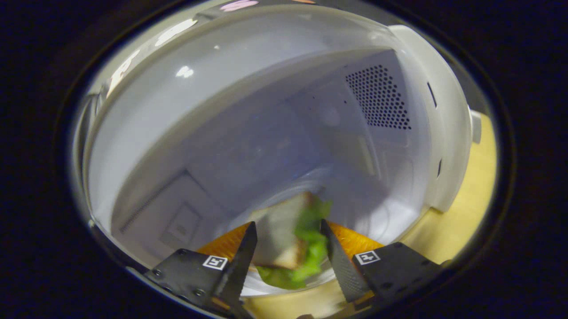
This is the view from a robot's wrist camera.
The camera is separated from pixel (260, 145) by 0.294 m.
From where the picture was taken, pixel (324, 197) is about 0.197 m away.
Of pixel (230, 228) and pixel (228, 250), the more distant from the viewpoint is pixel (230, 228).
From the lens, pixel (273, 198) is about 0.252 m away.
